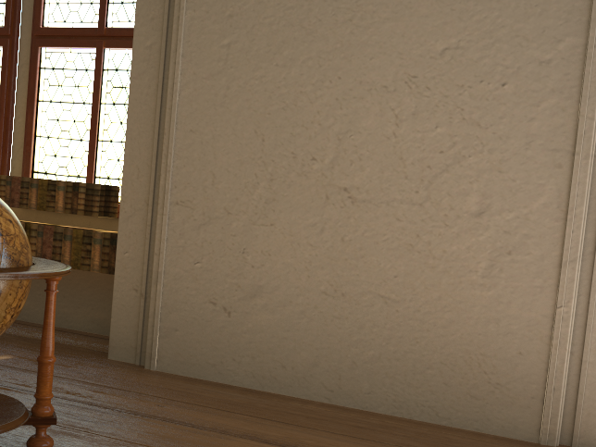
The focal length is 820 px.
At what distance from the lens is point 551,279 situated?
531 centimetres

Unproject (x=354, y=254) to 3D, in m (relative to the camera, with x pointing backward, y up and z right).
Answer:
(-5.86, -0.23, 0.41)

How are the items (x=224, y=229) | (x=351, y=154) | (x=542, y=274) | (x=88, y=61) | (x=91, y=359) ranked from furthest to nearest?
(x=88, y=61) → (x=91, y=359) → (x=224, y=229) → (x=351, y=154) → (x=542, y=274)

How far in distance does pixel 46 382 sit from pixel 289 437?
1.52 m

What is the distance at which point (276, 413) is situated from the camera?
5.48 meters

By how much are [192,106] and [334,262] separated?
5.48 ft

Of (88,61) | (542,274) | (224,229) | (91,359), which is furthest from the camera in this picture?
(88,61)

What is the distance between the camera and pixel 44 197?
24.3ft

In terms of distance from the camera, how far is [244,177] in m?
6.22

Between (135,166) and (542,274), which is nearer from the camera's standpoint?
(542,274)

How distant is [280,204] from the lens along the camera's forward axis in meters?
6.10

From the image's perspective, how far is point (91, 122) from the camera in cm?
791

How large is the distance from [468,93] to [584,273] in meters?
1.42

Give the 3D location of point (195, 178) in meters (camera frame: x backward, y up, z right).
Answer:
(-6.39, 0.35, -0.79)

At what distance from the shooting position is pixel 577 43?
530 centimetres

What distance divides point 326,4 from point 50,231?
3.23 m

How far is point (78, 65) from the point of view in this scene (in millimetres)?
8066

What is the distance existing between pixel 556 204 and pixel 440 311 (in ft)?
3.44

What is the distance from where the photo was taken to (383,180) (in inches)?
228

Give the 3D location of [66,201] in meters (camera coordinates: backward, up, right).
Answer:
(-7.31, 0.19, -2.05)

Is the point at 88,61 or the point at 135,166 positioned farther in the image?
the point at 88,61

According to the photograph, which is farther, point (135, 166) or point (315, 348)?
point (135, 166)

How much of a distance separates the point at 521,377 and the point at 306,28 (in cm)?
290
